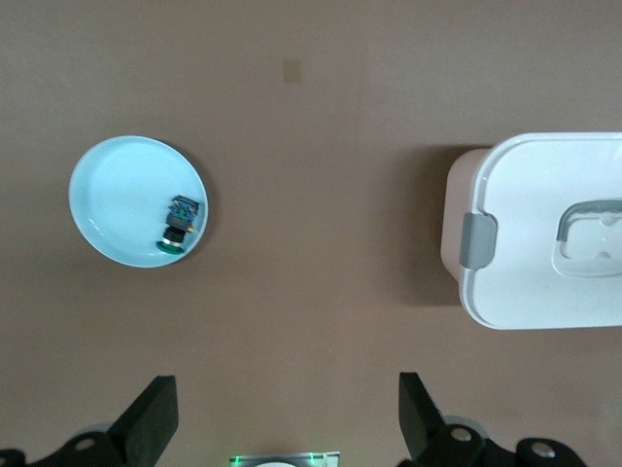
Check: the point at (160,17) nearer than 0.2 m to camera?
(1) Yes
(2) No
2
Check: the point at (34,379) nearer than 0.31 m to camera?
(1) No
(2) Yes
1
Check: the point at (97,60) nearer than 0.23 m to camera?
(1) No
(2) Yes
1
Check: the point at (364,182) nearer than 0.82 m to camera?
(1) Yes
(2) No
1
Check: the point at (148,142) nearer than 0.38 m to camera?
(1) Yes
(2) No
2
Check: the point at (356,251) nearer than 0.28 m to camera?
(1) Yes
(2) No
2
